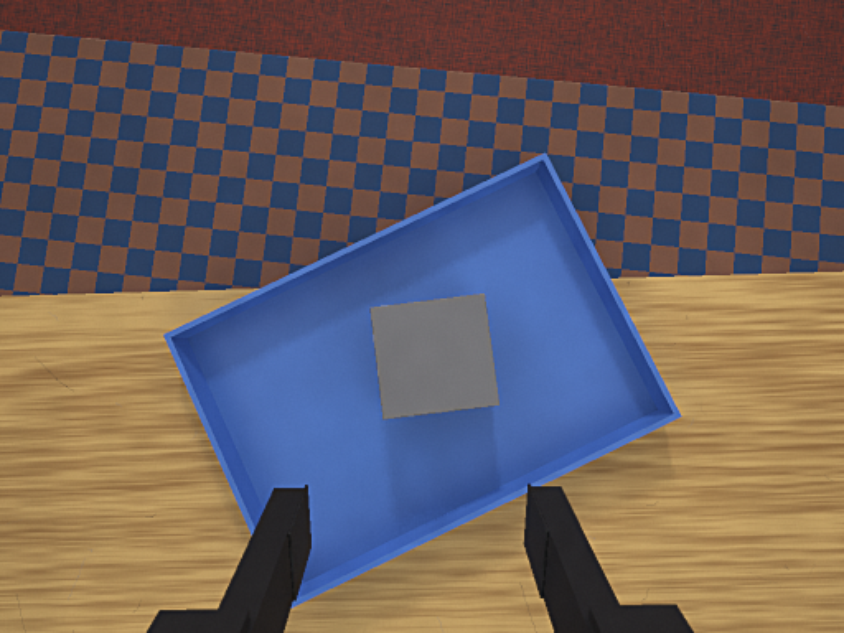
Pixel x=483, y=351 is positioned to the gripper's right.
To touch the block, the robot must shift its gripper 0.3 in right, 1.0 in up and 3.4 in forward.
The sideways correction needed to align the end effector with the tray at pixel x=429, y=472 is 0.3 in right.
To point right at pixel x=192, y=93, I need to shift 5.3 in left and 6.3 in up.
